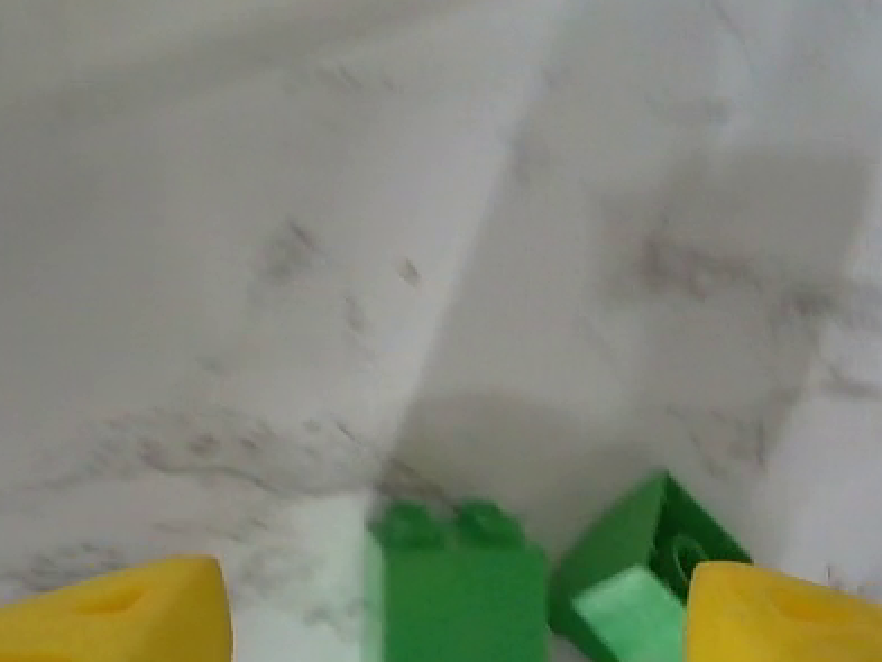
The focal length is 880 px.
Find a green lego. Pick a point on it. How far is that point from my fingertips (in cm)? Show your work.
Where the fingertips would meet: at (459, 604), depth ≈ 9.5 cm
Green lego: at (620, 586), depth ≈ 17.5 cm
Forward = object depth − fingertip depth = 17.5 − 9.5 = 8.0 cm
Right of the fingertips ≈ 3.3 cm
Down from the fingertips ≈ 2.1 cm
Straight-line distance = √(forward² + right² + down²) = √(8.0² + 3.3² + 2.1²) = 8.9 cm
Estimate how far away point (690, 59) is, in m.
0.21
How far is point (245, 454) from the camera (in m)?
0.19
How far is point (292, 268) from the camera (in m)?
0.19
